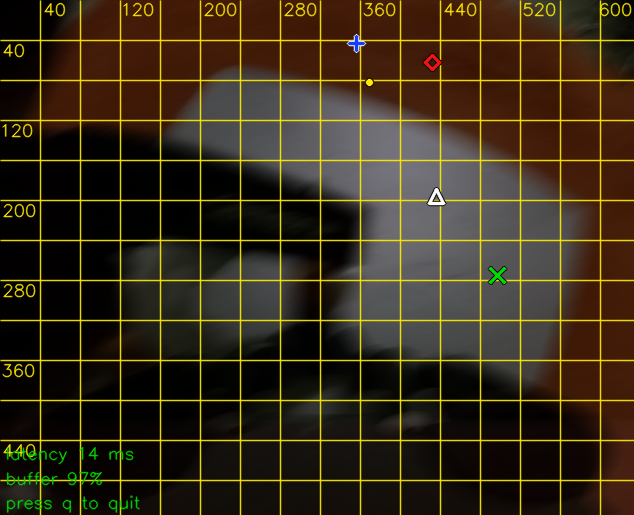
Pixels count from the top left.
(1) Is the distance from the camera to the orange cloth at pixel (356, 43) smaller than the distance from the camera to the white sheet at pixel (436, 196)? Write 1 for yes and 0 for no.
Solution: 0
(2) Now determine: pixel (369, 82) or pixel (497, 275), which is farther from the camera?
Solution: pixel (369, 82)
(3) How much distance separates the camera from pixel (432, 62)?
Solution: 29.1 cm
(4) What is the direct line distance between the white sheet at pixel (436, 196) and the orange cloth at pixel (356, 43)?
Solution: 26.0 cm
